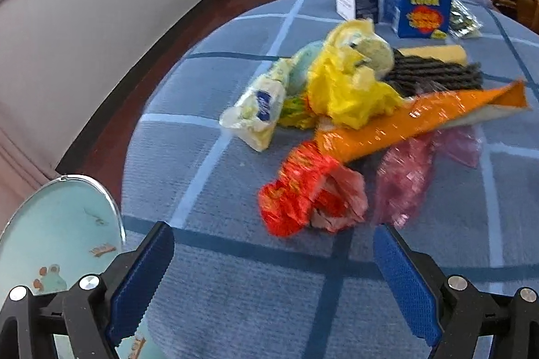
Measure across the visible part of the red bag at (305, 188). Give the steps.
Physical span ≈ 6.0 cm
Endpoints: (259, 193), (364, 182)
Span in the image = √((364 − 259)² + (193 − 182)²) = 106 px
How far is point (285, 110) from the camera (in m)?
0.206
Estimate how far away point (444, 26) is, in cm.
28.2
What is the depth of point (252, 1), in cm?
208.9
